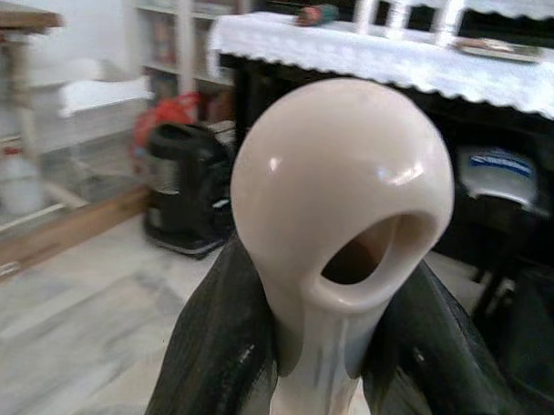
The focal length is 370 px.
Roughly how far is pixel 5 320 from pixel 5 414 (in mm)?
286

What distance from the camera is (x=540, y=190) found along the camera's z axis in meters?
0.922

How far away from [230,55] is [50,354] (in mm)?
1019

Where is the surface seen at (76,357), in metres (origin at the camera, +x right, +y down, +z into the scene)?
(-0.518, 0.387, 0.957)

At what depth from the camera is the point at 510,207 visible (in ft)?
2.895

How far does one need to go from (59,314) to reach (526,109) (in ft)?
4.440

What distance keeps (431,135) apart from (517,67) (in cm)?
101.1

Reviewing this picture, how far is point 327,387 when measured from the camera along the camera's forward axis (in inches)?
3.05

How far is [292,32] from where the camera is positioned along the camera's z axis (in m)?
1.103

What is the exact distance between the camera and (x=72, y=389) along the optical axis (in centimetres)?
88.9

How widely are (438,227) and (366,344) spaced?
1.07 inches

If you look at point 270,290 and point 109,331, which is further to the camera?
point 109,331

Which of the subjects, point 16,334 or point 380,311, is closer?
point 380,311

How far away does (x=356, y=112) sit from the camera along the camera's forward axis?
71 mm

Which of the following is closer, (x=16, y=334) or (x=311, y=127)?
(x=311, y=127)

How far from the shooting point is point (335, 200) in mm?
70

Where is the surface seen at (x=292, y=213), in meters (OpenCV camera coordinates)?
(0.003, 0.001, 0.072)

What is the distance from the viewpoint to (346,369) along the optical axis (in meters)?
0.074

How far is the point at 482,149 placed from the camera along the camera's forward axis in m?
1.017

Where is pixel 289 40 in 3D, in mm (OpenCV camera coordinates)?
(37, -502, 1112)
